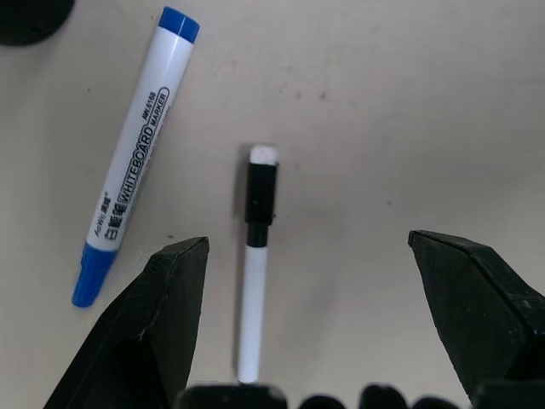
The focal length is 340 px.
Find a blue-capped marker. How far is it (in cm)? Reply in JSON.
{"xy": [169, 51], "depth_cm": 11.4}
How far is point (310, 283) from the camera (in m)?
0.144
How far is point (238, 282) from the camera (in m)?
0.145
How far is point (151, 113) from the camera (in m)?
0.121
